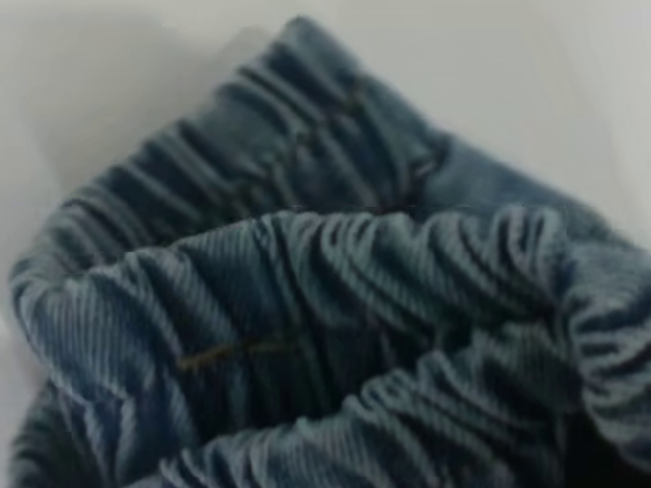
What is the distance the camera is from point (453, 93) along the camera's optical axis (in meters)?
0.220

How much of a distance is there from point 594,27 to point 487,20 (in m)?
0.036

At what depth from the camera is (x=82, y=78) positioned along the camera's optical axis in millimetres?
179

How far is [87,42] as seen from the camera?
0.590 feet

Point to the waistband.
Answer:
(314, 359)

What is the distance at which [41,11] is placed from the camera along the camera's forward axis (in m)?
0.176

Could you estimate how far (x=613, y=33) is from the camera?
0.244m

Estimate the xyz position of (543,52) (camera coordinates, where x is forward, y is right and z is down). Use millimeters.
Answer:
(232, 58, -51)

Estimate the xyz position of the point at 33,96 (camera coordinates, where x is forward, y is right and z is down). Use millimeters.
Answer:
(175, -58, -29)

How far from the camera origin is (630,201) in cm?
24.8

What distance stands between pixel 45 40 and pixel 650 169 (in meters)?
0.169

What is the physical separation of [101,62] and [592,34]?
135 millimetres

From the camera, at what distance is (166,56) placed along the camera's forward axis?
0.184 metres

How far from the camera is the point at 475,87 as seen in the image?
22.3 cm

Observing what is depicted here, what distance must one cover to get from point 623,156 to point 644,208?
17 millimetres
